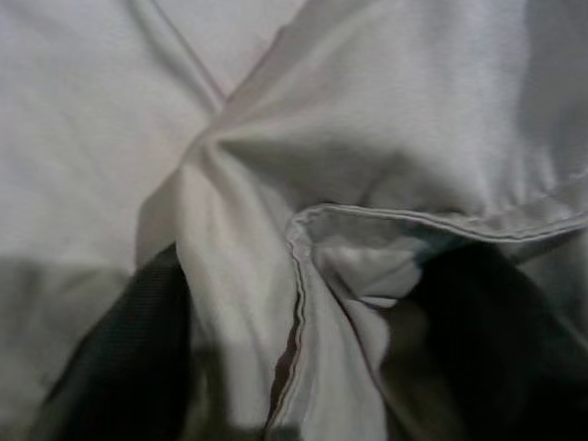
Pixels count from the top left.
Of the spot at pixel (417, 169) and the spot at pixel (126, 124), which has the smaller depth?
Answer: The spot at pixel (417, 169)
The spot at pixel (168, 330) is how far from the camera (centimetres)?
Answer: Approximately 6.5 cm
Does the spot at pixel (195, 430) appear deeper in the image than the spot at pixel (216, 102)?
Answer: No
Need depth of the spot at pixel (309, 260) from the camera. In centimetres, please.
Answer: Approximately 8.1 cm
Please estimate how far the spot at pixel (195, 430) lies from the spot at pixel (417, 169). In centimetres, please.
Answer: Approximately 6.1 cm
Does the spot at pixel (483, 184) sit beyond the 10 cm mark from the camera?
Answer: No
